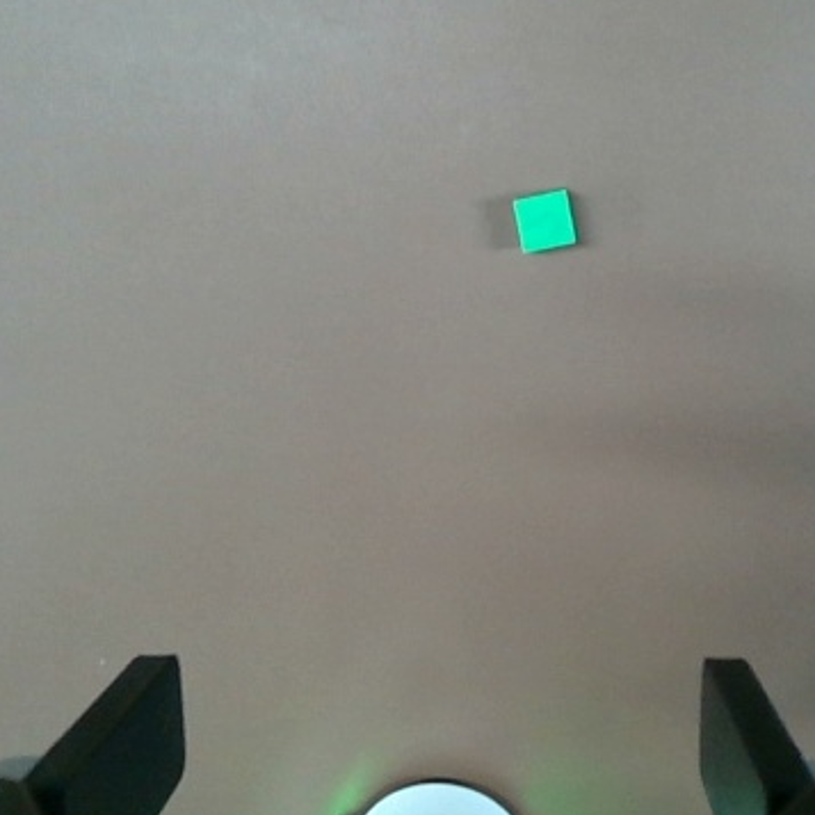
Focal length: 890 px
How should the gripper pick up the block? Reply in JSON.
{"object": "green block", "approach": "from above", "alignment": "rotate slightly so the jaws match two opposite sides", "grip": "gentle but firm"}
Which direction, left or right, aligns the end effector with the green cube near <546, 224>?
Right.
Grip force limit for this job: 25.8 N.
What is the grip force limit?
The grip force limit is 25.8 N.
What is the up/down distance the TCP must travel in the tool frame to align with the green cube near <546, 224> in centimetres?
Up: 12.7 centimeters.
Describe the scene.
The camera looks down on a plain grey-brown surface that is mostly empty. A small green block sits toward the upper right, turned slightly. Two dark gripper fingers show at the lower corners, with a white rounded object partly visible between them.
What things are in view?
A green block on a plain grey-brown surface, two dark gripper fingers, and part of a white rounded object at the bottom edge.
